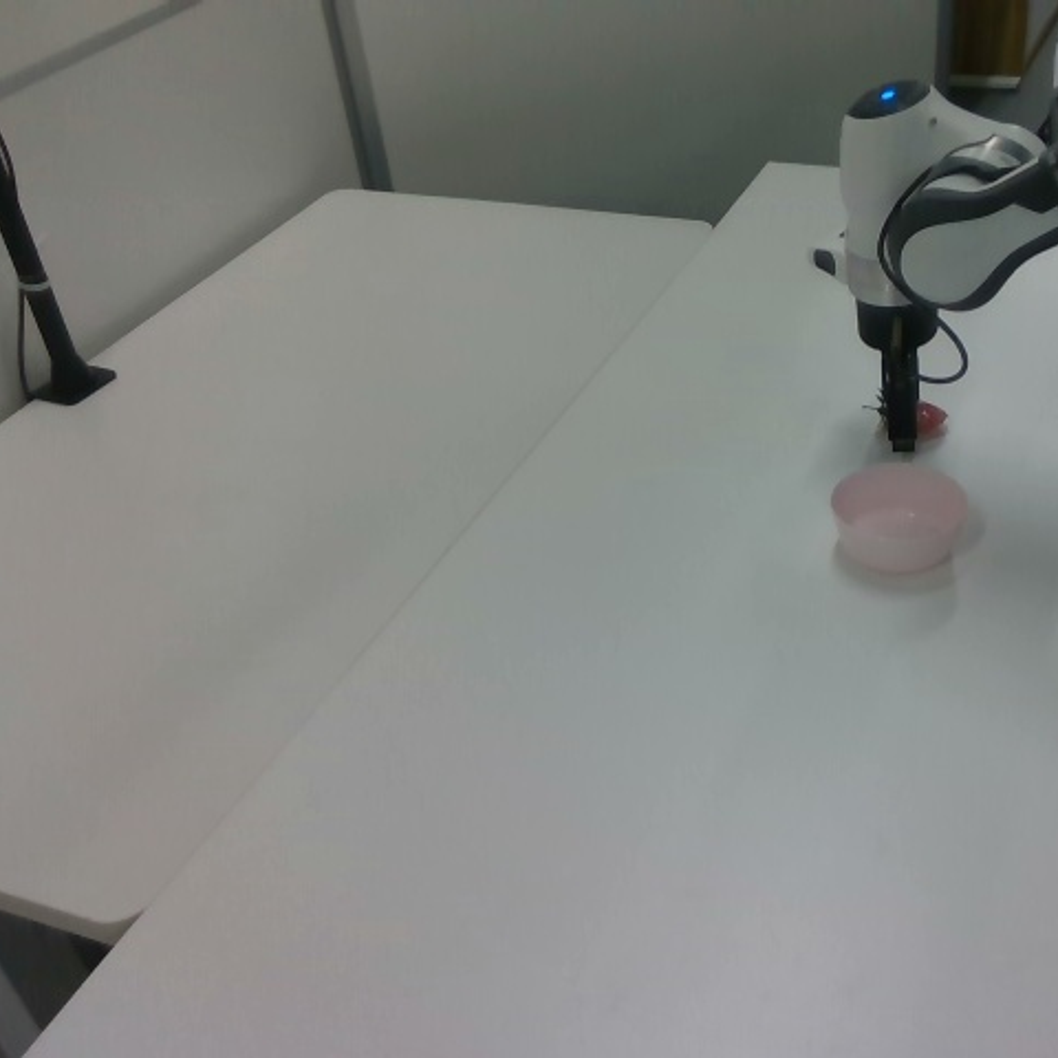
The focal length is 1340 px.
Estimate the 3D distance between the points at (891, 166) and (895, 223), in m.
0.072
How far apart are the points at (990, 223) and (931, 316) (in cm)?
21.8
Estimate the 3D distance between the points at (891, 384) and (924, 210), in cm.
22.4
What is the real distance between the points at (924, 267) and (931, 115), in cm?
13.8
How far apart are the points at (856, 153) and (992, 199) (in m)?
0.155
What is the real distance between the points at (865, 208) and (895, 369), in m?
0.169
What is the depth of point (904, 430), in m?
1.249
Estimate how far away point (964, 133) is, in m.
1.082
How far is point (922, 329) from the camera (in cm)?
121.9
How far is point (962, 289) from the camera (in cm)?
104.0
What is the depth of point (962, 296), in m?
1.046
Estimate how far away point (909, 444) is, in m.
1.281
